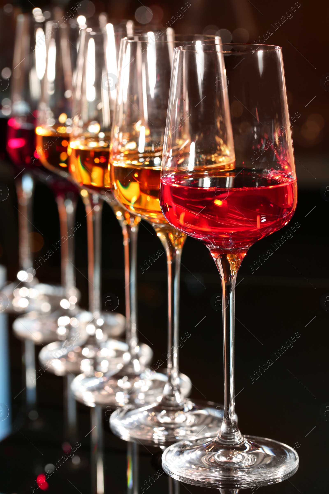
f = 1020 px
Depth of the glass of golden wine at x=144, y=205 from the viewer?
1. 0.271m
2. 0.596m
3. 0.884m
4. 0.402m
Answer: 2
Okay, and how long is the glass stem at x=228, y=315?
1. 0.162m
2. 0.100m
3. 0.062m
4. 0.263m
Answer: 2
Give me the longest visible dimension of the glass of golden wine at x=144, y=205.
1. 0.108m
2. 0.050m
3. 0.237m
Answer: 3
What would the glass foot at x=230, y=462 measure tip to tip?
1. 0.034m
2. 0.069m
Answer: 2
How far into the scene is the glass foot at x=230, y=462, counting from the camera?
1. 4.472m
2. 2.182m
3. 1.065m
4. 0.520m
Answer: 4
